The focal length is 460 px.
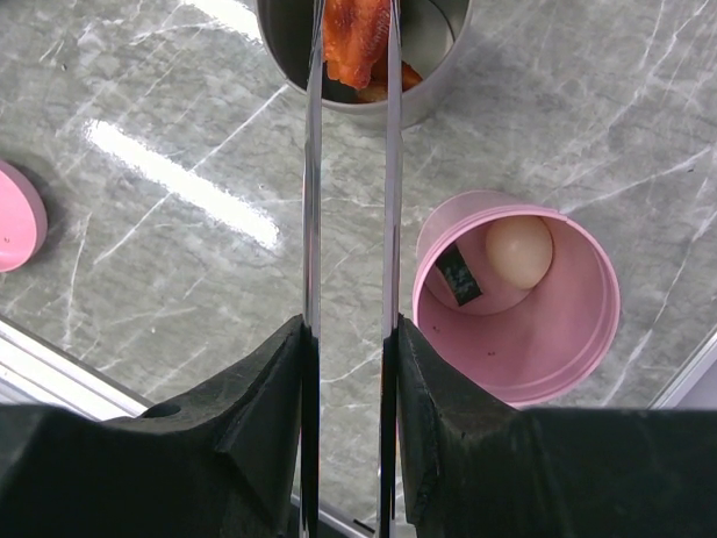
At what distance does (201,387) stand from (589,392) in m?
0.394

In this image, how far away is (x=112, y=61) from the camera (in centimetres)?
39.1

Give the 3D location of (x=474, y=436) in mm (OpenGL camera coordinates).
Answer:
(11, -15, -41)

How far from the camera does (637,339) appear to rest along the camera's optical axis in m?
0.379

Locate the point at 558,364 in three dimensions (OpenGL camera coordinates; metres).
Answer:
(0.117, -0.056, -0.263)

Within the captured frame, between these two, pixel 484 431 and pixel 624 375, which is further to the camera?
pixel 624 375

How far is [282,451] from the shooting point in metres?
0.099

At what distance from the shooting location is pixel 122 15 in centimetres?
38.1

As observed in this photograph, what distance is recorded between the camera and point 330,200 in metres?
0.390

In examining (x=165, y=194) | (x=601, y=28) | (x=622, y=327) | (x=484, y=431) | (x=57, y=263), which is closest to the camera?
(x=484, y=431)

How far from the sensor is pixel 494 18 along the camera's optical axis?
341 mm

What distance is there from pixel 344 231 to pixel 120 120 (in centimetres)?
22.0

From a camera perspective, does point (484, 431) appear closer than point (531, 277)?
Yes

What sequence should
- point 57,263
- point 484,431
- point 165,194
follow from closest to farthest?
1. point 484,431
2. point 165,194
3. point 57,263

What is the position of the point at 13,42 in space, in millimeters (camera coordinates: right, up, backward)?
(-301, 197, -400)

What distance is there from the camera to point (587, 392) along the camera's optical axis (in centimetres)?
39.6

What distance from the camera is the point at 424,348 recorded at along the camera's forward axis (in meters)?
0.114

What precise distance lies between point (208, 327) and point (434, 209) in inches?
9.29

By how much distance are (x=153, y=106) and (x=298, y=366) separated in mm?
360

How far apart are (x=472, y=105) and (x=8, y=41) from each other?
40.3 cm

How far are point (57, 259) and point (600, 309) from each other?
46.7 cm

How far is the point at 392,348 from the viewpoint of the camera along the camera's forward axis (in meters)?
0.133
